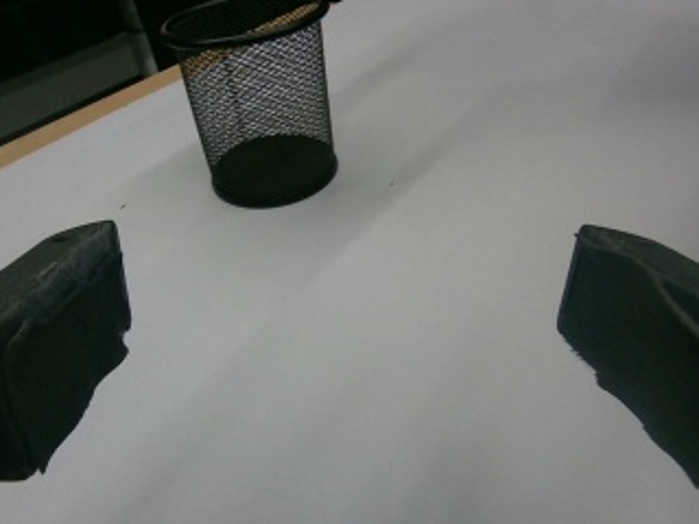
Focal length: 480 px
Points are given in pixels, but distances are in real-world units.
| pixel (453, 234) → pixel (105, 25) length | 72 inches |
| depth to pixel (407, 337) | 8 inches |
| distance camera to pixel (641, 431) | 7 inches |
| distance between pixel (440, 239) and pixel (250, 429) | 5 inches |
| pixel (440, 239) range from camera | 10 inches |
| pixel (250, 429) camera range | 7 inches |
| measured depth of pixel (610, 66) | 16 inches |
